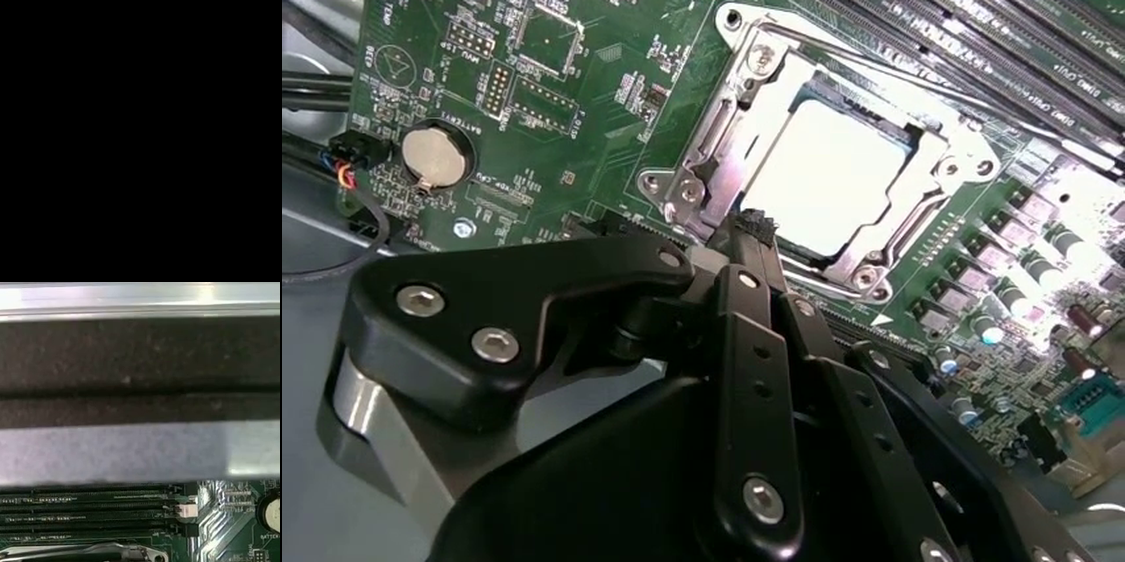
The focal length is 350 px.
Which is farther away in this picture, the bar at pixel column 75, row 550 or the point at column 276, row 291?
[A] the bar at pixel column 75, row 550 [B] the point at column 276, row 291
B
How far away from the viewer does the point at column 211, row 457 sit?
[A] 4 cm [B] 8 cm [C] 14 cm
A
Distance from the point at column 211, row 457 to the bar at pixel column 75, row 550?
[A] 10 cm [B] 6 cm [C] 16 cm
C
